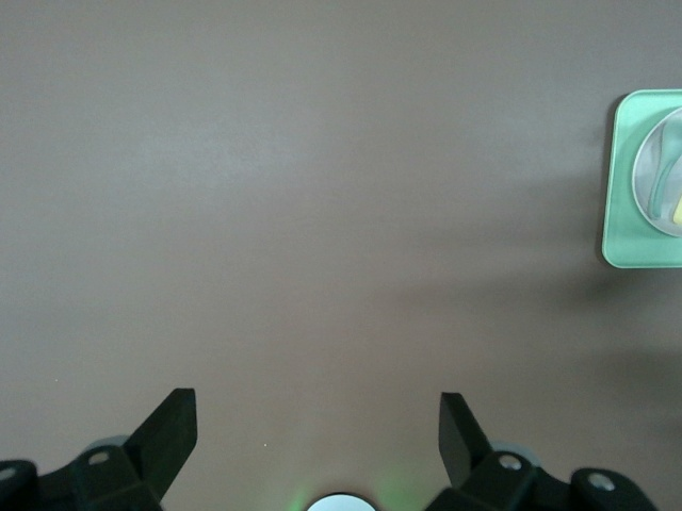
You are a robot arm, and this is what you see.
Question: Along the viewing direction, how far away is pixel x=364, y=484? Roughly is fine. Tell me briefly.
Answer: The distance between the lens and pixel x=364, y=484 is 72 cm.

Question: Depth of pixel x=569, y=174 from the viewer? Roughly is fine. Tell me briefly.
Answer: The distance from the camera to pixel x=569, y=174 is 63 cm.

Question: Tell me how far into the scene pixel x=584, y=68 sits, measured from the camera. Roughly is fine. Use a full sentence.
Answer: As far as I can tell, pixel x=584, y=68 is 60 cm from the camera.

